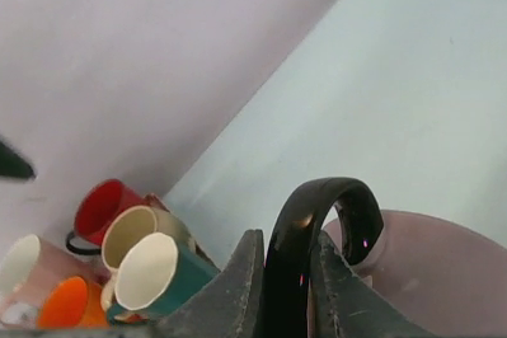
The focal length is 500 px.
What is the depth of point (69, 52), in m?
0.647
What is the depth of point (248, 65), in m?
0.809
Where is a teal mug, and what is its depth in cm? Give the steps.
Position in the image: (162, 273)
Edge pixels: (110, 319), (188, 248)
Span in the image = sqrt((188 - 110)^2 + (319 - 248)^2) = 105 px
Actual span: about 11.6 cm
Depth = focal length * actual span / span in the image = 500 * 11.6 / 105 = 55.2 cm
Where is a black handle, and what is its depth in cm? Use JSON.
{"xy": [300, 223], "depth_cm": 12.3}
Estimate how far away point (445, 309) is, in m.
0.141
